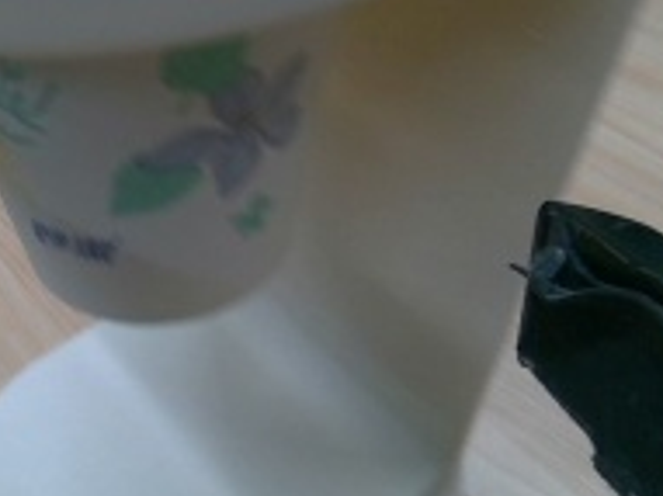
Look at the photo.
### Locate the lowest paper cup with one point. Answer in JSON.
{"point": [147, 192]}

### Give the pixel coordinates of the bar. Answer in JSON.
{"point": null}

